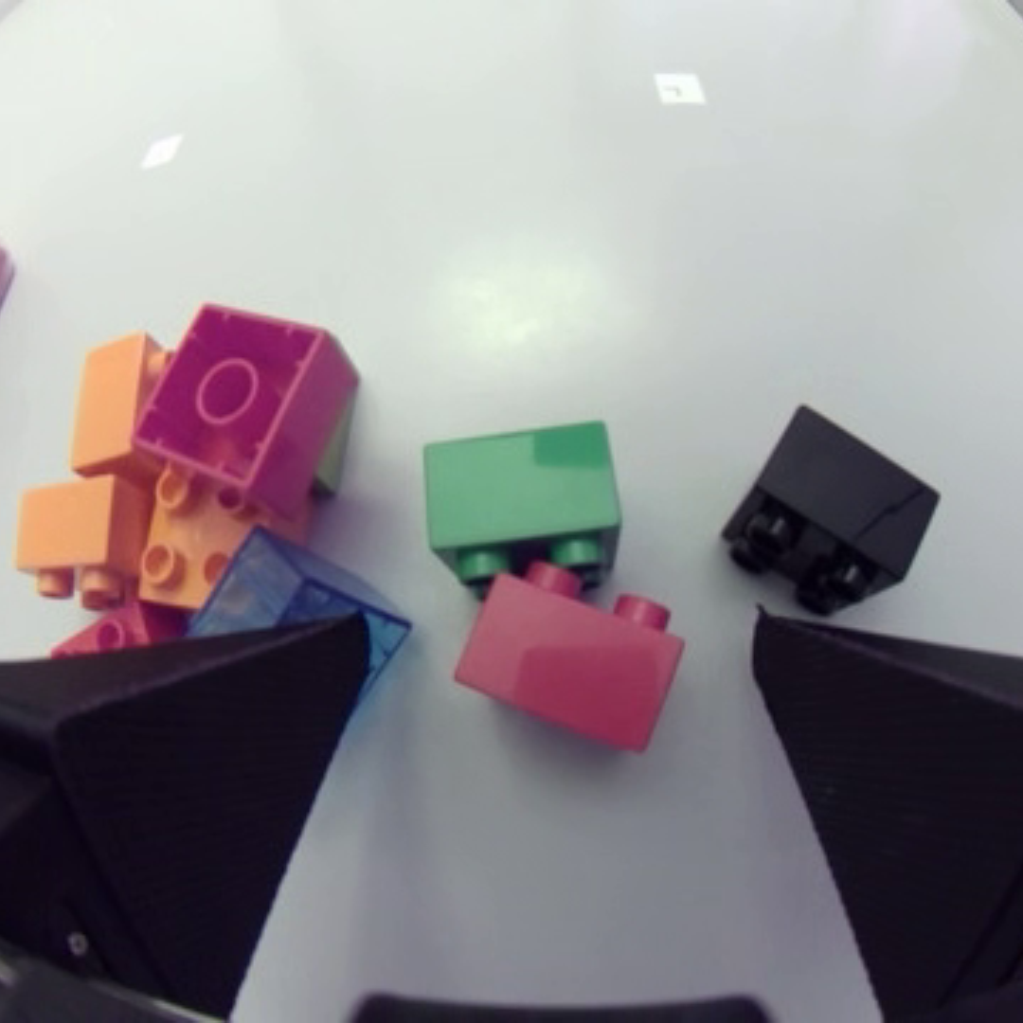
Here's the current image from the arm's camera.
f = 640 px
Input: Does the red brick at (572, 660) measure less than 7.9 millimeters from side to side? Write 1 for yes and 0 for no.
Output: 0
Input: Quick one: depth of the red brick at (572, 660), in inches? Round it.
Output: 4 inches
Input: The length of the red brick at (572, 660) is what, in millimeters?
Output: 31 millimeters
